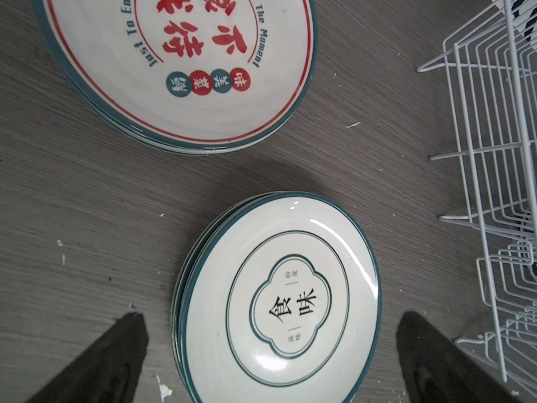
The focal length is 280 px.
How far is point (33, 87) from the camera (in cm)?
19.2
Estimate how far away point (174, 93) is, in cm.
19.9
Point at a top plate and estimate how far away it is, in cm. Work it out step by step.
Pixel: (180, 30)
Endpoints: (50, 44), (315, 44)
Apparent span = 315 − 50 = 265 px
Physical span ≈ 18.7 cm
Depth = focal length × physical span ÷ apparent span = 280 × 18.7 ÷ 265 = 19.8 cm
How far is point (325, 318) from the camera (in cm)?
23.5
